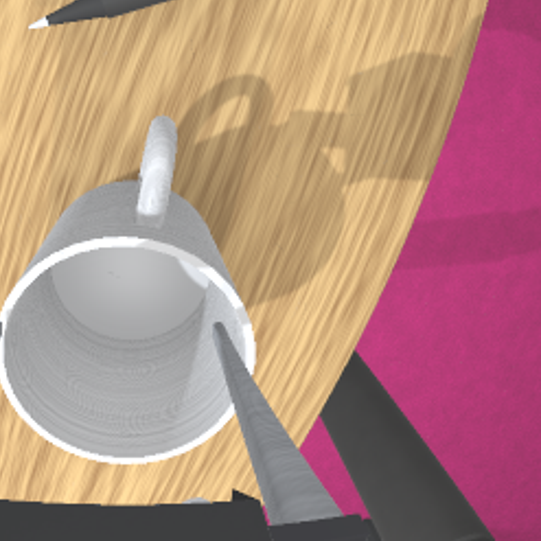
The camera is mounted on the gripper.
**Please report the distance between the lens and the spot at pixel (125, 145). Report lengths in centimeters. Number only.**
24.5

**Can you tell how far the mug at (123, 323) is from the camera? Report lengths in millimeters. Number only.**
271

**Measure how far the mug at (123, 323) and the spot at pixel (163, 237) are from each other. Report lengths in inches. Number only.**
4.8

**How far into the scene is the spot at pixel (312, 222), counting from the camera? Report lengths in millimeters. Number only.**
281

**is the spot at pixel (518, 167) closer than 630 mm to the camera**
No

